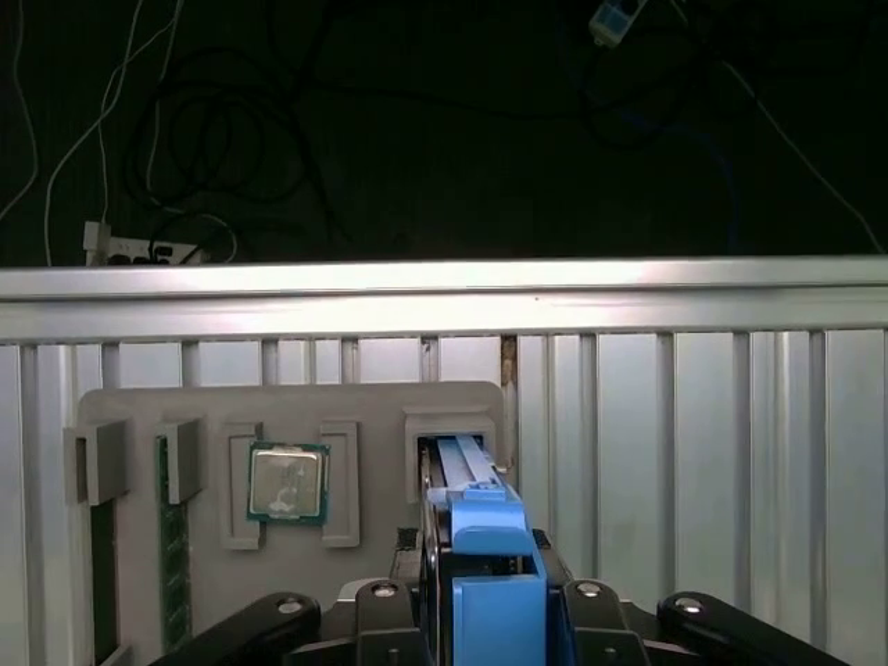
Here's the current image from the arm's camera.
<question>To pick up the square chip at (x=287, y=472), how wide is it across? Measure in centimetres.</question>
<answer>about 3.5 cm</answer>
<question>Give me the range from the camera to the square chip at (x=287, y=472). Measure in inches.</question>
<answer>about 9.9 in</answer>
